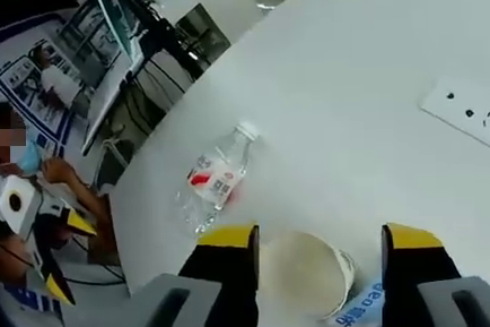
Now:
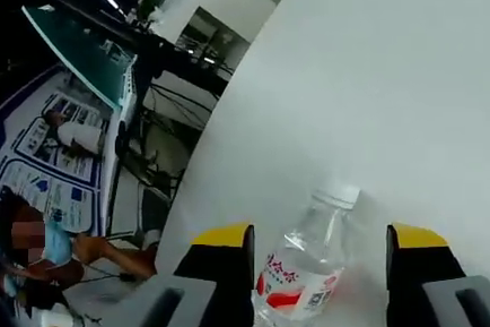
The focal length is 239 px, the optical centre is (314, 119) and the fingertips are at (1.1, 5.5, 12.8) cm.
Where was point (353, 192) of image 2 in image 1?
[256, 131]
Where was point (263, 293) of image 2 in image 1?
[191, 177]
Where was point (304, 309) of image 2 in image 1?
[209, 189]
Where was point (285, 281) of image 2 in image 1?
[205, 167]
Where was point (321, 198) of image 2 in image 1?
[238, 128]
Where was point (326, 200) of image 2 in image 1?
[240, 129]
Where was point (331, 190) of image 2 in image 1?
[245, 125]
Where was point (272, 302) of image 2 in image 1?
[194, 182]
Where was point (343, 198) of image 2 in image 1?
[250, 132]
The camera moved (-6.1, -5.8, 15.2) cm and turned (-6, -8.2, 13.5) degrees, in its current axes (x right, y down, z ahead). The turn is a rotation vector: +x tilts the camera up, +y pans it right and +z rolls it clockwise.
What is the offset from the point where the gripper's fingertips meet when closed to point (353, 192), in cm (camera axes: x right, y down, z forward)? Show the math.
Same point in image 1: (256, 131)
Lens distortion: small
With the camera's turn undone = (256, 131) rotated by (6, 8.2, -13.5) degrees = (292, 115)
Shift in y = 115 - 192 = -77 px
Pixels from centre = 115 - 119 = -4 px
Depth = (focal length · move down - pixels from centre · move ahead) / shift = (239 · (-5.8) - (-4) · 15.2) / (-77) = (-1386.2 - (-60.8)) / (-77) = -1325.4 / (-77) = 17.2 cm
Right of the camera ≈ 2.9 cm
Down from the camera ≈ 5.5 cm
Offset = (right, down, depth) - fingertips = (2.9, 5.5, 17.2) - (1.1, 5.5, 12.8) = (1.8, 0.0, 4.4) cm
Between the fingers? no
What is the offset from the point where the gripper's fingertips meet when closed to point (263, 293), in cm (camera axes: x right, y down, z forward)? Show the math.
Same point in image 1: (191, 177)
Lens distortion: too large to triangulate
Depth by eye ≈ 14.4 cm
Right of the camera ≈ -3.9 cm
Down from the camera ≈ 13.4 cm
Offset = (right, down, depth) - fingertips = (-3.9, 13.4, 14.4) - (1.1, 5.5, 12.8) = (-5.0, 7.9, 1.6) cm
Between the fingers? no
